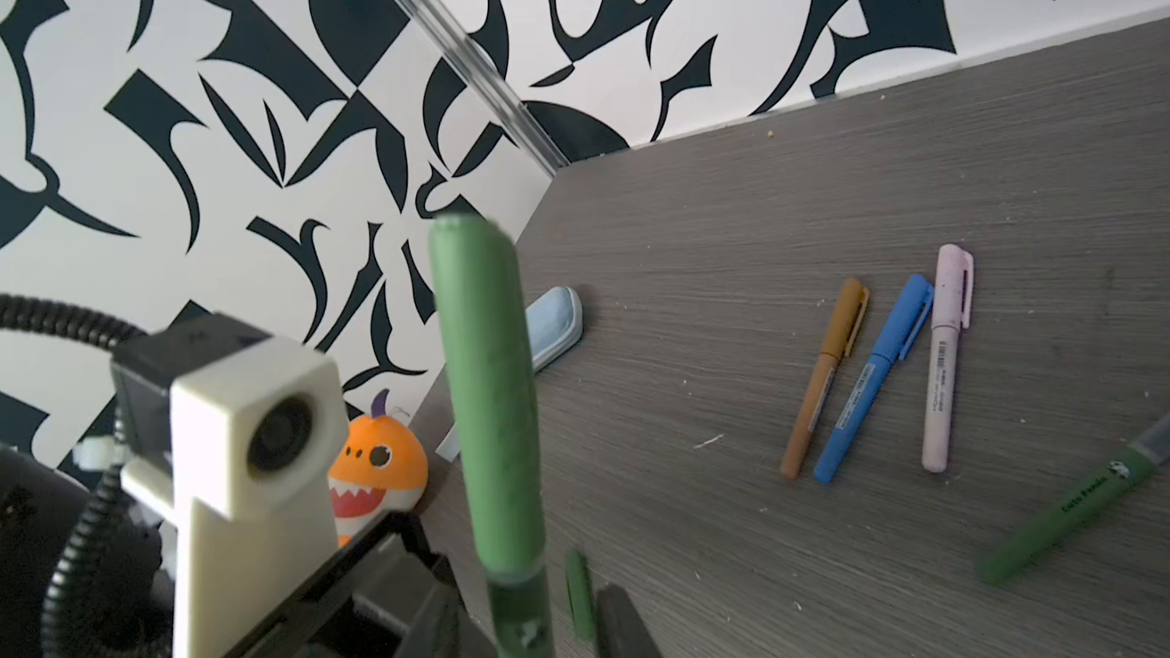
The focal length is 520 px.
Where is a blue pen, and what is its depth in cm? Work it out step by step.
Pixel: (903, 327)
Opposite edges: (819, 481), (927, 281)
Size in the image = sqrt((927 - 819)**2 + (481 - 281)**2) = 227 px
Physical size ~ 13.7 cm
Depth = focal length * physical size / size in the image = 520 * 13.7 / 227 = 31.4 cm
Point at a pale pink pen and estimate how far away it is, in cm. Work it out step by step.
Pixel: (955, 261)
Opposite edges: (933, 471), (958, 246)
Size in the image = sqrt((958 - 933)**2 + (471 - 246)**2) = 226 px
Physical size ~ 13.5 cm
Depth = focal length * physical size / size in the image = 520 * 13.5 / 226 = 31.1 cm
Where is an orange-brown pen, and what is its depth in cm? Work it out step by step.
Pixel: (851, 307)
Opposite edges: (791, 478), (860, 280)
Size in the image = sqrt((860 - 791)**2 + (478 - 280)**2) = 210 px
Physical size ~ 13.6 cm
Depth = focal length * physical size / size in the image = 520 * 13.6 / 210 = 33.7 cm
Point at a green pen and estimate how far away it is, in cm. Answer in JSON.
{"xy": [1017, 550], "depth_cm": 23.7}
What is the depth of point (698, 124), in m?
0.658
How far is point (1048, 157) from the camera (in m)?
0.331
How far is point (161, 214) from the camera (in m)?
0.588
